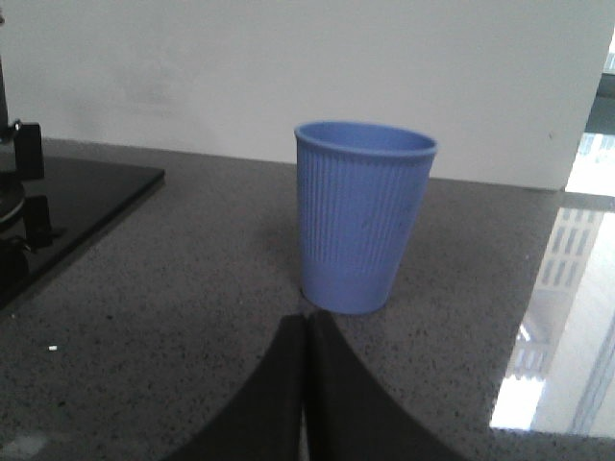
**What's the distance from my viewpoint to the blue ribbed cup near column 364, row 216? In inches, please.**
9.6

**Of the two, the surface at column 294, row 374 and the surface at column 406, row 376, which one is farther back?**
surface at column 406, row 376

**how far away is the surface at column 255, row 18 from the camera in this shot
In inches, please.**
20.9

**Would you say the surface at column 488, row 327 lies more than 9 inches from where the camera is? True or false?**
True

